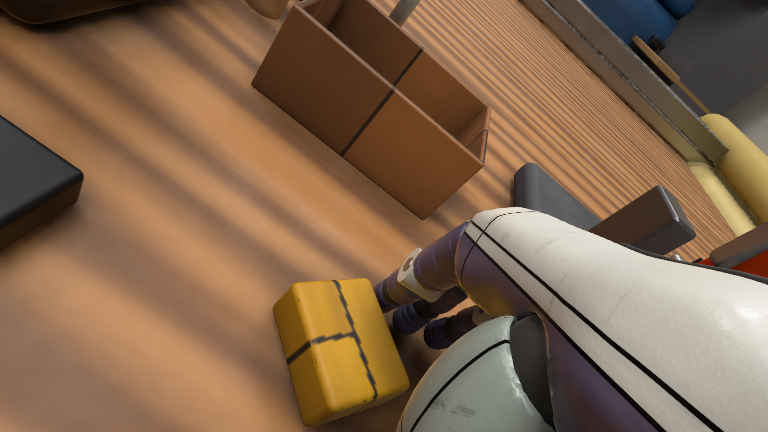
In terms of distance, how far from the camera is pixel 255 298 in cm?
17.7

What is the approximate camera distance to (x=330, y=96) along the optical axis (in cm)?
25.2

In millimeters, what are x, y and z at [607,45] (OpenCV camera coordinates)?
(707, -539, 1369)

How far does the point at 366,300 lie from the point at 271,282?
1.65 inches

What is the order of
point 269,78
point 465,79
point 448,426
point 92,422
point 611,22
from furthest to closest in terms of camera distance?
1. point 611,22
2. point 465,79
3. point 269,78
4. point 92,422
5. point 448,426

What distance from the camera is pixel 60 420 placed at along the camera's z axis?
119 mm

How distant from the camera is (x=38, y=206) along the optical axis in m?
0.13

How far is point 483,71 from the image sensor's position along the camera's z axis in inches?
24.14

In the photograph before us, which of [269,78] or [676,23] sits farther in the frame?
[676,23]

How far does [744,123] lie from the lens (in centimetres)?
259.4

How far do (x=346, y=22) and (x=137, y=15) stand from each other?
0.14 meters

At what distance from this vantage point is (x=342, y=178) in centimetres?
26.2

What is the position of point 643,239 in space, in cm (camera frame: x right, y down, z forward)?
(14.6, 1.3, 24.3)

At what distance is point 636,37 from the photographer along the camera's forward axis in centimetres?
283.9

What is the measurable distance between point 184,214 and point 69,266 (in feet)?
0.15

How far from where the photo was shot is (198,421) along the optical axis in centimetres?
13.8

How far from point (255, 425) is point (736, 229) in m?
1.49

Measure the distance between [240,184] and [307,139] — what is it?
6.7 centimetres

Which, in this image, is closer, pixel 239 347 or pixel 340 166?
pixel 239 347

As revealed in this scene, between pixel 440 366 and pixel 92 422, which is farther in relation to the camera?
pixel 92 422

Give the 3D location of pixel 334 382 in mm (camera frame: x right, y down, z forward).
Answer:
(-17, 58, 150)

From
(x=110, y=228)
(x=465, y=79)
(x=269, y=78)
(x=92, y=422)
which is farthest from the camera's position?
(x=465, y=79)

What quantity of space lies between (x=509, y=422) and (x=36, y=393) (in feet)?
0.41
